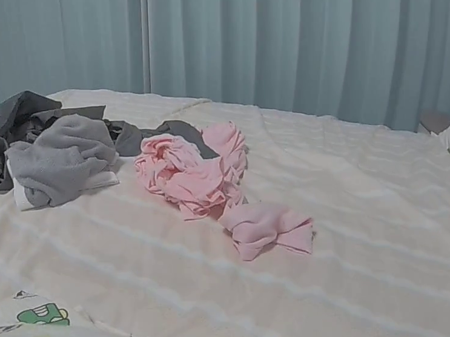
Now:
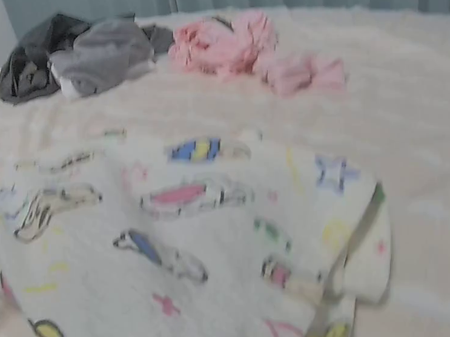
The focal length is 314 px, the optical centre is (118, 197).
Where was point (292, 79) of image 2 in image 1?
[258, 242]
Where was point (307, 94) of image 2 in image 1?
[270, 261]
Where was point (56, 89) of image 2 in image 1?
[8, 188]
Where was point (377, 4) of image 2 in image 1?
[348, 110]
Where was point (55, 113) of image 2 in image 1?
[2, 228]
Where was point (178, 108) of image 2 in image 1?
[132, 260]
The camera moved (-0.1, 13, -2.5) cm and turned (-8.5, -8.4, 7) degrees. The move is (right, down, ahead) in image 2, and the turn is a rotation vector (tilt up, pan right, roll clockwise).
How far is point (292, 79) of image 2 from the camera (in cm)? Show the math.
Match in image 1: (258, 242)
Lens distortion: too large to triangulate
Depth ≈ 36.0 cm
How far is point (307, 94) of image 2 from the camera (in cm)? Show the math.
Match in image 1: (270, 261)
Lens distortion: too large to triangulate
Depth ≈ 34.6 cm
